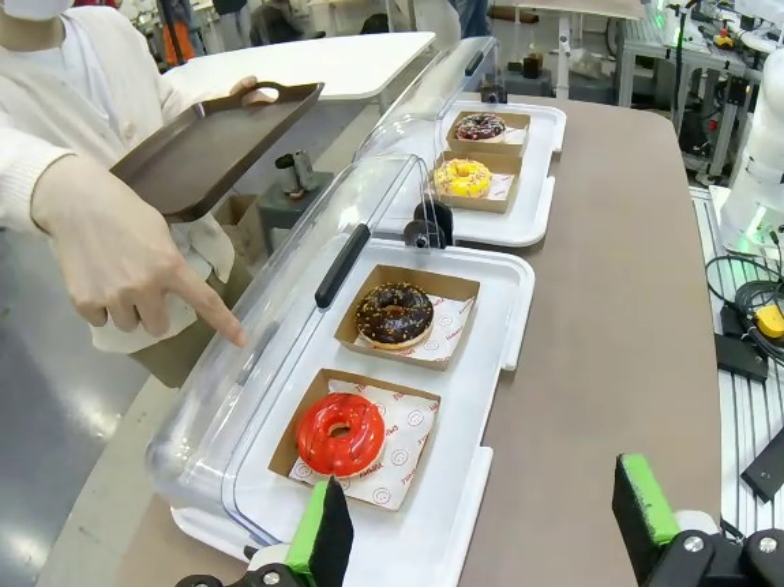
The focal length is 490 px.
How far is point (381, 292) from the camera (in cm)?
59.7
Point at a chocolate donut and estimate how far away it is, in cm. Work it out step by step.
Location: (396, 313)
Edge pixels: (356, 316), (432, 316)
Size in pixels = 432 - 356 = 76 px
Physical size ~ 9.0 cm
Depth = focal length * physical size / size in pixels = 490 * 9.0 / 76 = 58.0 cm
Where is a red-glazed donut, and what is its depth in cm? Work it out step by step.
Location: (347, 455)
Edge pixels: (296, 435), (383, 435)
Size in pixels = 383 - 296 = 87 px
Physical size ~ 8.8 cm
Depth = focal length * physical size / size in pixels = 490 * 8.8 / 87 = 49.6 cm
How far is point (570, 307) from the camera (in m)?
0.61
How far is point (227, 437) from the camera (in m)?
0.32
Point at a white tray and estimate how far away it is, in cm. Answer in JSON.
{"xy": [411, 550], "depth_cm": 42.6}
